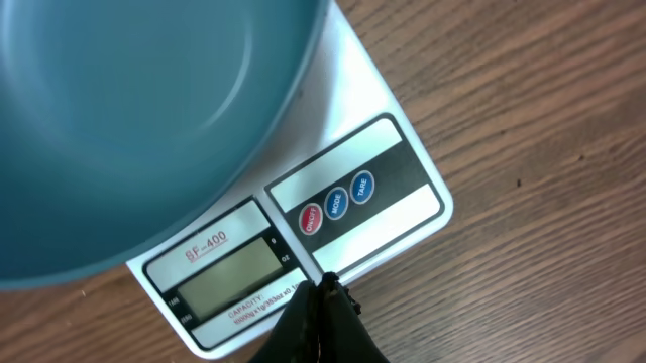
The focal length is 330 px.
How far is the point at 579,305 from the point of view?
0.168m

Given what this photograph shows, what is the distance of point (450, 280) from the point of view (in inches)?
6.77

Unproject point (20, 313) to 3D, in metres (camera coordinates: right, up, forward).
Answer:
(-0.175, -0.075, 0.188)

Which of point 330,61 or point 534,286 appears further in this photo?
point 534,286

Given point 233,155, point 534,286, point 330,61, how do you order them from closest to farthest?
point 233,155
point 330,61
point 534,286

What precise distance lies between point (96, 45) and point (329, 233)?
12.7 centimetres

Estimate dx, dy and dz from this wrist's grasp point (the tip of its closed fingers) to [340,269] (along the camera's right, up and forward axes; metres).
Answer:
(0.009, -0.009, 0.065)

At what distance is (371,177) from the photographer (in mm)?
153

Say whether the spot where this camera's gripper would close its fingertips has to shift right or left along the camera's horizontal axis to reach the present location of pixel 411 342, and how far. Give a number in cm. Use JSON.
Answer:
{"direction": "right", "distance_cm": 4.8}

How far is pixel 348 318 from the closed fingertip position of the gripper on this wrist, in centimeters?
2.7

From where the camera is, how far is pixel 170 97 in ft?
0.437

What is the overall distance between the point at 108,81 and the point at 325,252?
0.392ft

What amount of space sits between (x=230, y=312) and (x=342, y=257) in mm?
62

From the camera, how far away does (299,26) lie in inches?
4.52

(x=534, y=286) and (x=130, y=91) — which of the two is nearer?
(x=130, y=91)

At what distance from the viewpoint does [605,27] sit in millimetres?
162

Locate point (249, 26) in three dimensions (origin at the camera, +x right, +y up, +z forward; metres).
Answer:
(-0.029, 0.062, 0.129)

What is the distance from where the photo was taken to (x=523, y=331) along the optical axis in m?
0.171

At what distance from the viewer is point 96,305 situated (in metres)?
0.185

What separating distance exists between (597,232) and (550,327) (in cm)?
5.5

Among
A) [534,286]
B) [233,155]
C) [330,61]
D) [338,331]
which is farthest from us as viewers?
[534,286]

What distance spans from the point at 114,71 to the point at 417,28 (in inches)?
5.61

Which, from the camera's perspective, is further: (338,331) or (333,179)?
(333,179)

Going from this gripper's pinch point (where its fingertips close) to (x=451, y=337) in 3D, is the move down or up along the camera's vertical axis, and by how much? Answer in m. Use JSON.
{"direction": "down", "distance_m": 0.049}

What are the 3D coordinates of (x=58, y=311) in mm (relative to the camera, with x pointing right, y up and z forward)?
(-153, -74, 186)

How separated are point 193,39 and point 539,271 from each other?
0.652ft

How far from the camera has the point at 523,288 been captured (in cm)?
17.0
